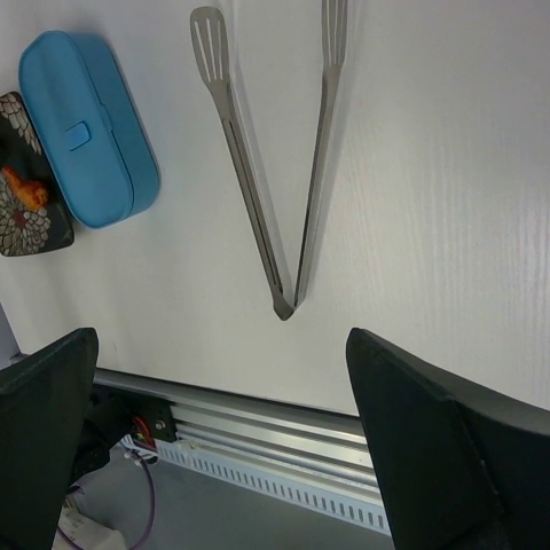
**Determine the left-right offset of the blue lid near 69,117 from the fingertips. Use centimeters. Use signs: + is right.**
-15.1

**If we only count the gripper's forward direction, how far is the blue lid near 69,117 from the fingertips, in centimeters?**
32.5

